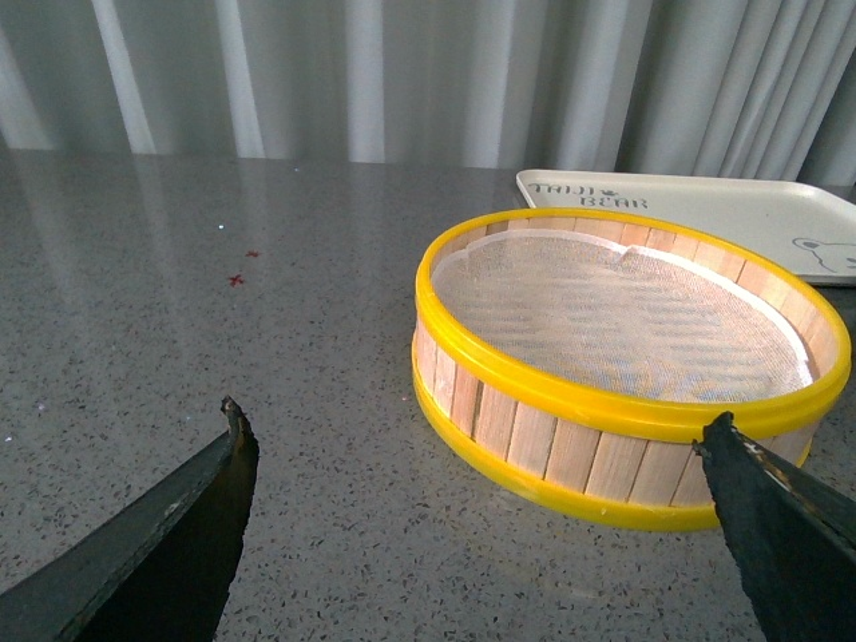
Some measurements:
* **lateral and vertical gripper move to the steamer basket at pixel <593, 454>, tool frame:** 6 centimetres to the right, 8 centimetres down.
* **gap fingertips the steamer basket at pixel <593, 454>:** 13 centimetres.
